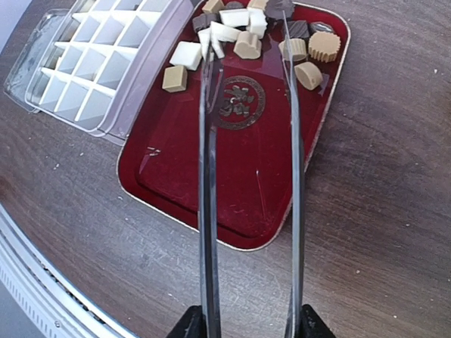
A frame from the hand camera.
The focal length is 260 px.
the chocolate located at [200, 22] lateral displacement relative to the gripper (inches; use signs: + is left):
1.9
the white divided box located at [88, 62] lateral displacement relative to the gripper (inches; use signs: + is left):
7.1
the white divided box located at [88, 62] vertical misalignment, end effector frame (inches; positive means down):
-4.5
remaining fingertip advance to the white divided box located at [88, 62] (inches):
7.9
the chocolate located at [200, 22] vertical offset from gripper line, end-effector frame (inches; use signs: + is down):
-5.7
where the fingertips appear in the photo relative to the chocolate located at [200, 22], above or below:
below
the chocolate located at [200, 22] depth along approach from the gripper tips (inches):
8.3
